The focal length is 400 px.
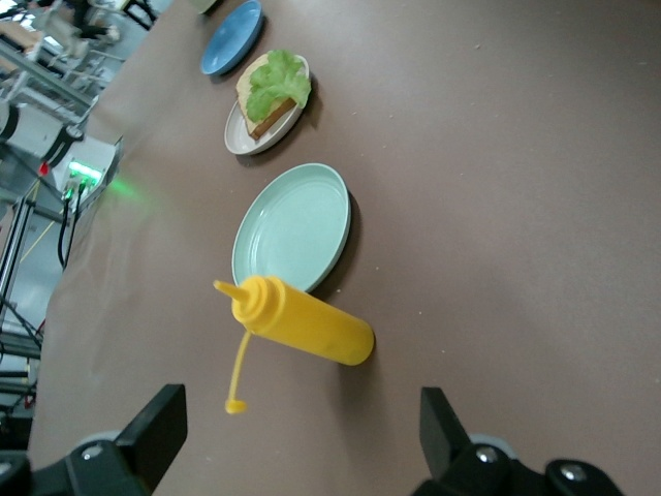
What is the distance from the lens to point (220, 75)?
3.032 feet

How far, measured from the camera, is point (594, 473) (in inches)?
3.68

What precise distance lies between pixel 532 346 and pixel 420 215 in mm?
172

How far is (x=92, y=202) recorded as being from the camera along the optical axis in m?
1.147

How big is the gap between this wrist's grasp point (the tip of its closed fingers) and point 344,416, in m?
0.245

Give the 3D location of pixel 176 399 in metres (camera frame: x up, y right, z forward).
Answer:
(-0.053, -0.056, 0.141)

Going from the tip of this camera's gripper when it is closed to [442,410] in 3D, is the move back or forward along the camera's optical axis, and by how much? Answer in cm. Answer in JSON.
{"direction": "back", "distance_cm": 3.7}

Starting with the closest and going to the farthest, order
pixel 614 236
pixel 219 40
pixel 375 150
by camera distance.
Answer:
pixel 614 236
pixel 375 150
pixel 219 40

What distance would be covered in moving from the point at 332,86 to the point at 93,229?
78.5 centimetres

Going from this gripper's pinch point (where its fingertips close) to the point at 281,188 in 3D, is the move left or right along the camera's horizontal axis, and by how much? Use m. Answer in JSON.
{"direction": "left", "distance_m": 0.063}

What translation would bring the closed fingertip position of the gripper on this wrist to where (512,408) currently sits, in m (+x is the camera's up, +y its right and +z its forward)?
(-0.061, 0.147, 0.137)

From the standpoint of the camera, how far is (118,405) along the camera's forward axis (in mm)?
638

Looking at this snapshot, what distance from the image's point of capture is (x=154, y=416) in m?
0.124

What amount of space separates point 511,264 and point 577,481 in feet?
0.901

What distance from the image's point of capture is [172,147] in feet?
3.052

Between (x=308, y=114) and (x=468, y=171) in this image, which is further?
(x=308, y=114)

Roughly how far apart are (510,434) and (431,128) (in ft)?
1.068

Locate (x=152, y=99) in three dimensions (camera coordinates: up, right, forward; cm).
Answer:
(44.4, -53.5, 117.5)

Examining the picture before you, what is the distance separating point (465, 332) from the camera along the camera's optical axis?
34.6 centimetres

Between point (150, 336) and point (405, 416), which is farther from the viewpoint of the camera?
point (150, 336)

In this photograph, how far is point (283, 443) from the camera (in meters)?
0.416

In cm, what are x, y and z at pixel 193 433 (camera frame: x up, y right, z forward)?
(-23.4, -17.8, 50.6)

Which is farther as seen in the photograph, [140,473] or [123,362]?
[123,362]

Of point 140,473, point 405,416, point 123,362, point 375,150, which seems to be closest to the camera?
point 140,473

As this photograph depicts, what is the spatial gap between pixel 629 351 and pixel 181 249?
652mm

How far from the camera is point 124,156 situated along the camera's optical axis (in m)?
1.132

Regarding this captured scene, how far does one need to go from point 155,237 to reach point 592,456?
768mm
